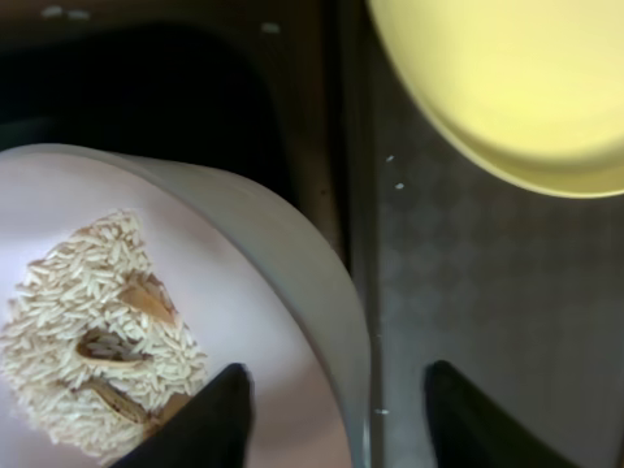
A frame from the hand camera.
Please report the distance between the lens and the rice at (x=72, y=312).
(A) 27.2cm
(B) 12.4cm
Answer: (B)
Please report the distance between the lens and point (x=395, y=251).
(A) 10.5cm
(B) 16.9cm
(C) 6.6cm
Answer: (B)
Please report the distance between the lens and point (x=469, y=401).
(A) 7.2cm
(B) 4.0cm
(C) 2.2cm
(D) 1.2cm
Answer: (A)
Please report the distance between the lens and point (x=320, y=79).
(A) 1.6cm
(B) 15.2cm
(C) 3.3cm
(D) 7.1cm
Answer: (B)
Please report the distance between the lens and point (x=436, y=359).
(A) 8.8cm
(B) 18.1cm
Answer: (B)
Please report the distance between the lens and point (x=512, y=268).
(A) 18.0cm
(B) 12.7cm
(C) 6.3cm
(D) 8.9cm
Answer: (A)
